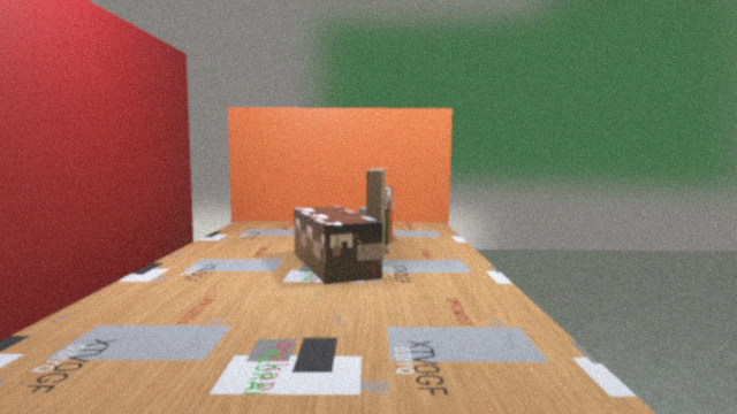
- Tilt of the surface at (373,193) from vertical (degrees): 0 degrees
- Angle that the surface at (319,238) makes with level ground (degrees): 90 degrees
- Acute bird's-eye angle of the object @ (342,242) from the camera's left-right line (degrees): 69 degrees
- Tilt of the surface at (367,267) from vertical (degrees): 0 degrees
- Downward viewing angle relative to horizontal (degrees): 7 degrees
